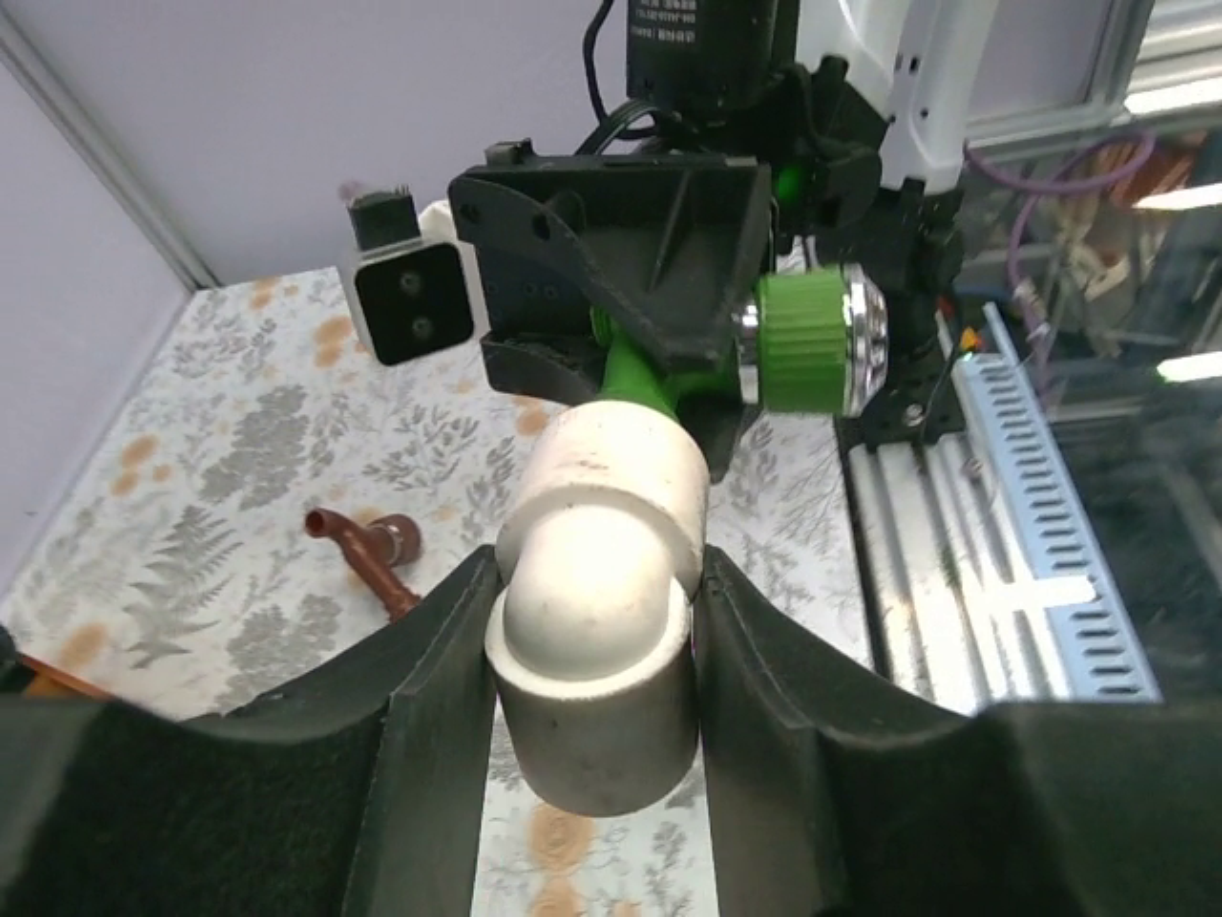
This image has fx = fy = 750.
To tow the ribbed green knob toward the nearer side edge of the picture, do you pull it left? no
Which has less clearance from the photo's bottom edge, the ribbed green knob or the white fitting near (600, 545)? the white fitting
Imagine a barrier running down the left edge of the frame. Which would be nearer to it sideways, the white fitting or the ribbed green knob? the white fitting
